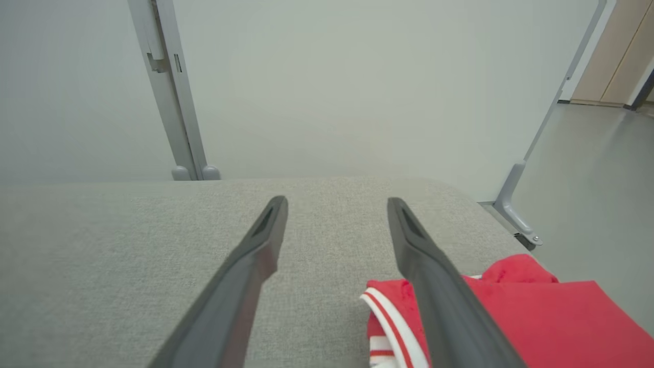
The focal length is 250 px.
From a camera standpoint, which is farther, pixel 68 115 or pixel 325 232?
pixel 68 115

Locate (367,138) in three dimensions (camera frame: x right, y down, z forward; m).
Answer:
(0.108, -0.116, 0.660)

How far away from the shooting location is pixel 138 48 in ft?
1.615

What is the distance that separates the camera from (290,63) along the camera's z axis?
0.545m

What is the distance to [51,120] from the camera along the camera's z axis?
1.757 ft

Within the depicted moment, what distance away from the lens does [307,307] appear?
0.207 meters

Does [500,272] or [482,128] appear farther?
[482,128]

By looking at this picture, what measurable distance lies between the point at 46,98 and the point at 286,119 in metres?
0.517

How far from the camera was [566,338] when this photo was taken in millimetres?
147

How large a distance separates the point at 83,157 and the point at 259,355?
2.314ft

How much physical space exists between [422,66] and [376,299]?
1.891ft

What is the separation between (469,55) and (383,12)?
23.5 cm

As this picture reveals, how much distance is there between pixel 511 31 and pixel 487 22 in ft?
0.232

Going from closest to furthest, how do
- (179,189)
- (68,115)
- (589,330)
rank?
1. (589,330)
2. (179,189)
3. (68,115)

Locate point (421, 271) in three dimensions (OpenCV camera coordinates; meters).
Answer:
(0.029, 0.027, 0.075)

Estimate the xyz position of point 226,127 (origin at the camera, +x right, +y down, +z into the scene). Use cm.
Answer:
(-23.7, -13.2, 60.0)

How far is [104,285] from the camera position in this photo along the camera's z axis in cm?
21.0

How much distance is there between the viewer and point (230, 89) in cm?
55.7

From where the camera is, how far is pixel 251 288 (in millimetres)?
69

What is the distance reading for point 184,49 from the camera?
504mm

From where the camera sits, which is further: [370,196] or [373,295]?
[370,196]

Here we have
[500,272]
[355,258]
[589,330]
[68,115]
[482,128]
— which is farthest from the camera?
[482,128]

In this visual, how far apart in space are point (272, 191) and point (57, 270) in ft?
0.751
